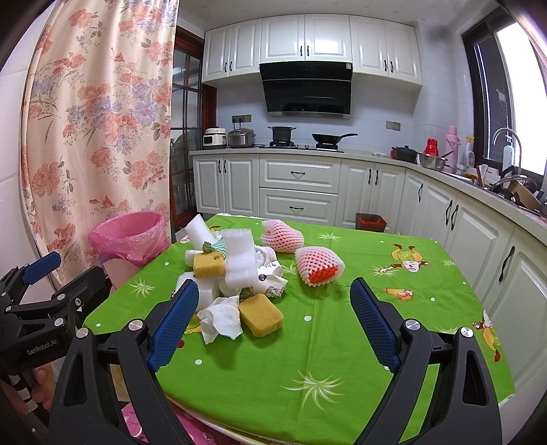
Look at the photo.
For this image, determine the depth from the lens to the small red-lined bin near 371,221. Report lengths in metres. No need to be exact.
1.6 metres
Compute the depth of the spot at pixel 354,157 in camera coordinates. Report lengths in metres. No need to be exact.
1.6 metres
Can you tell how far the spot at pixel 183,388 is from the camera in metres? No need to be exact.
0.2 metres
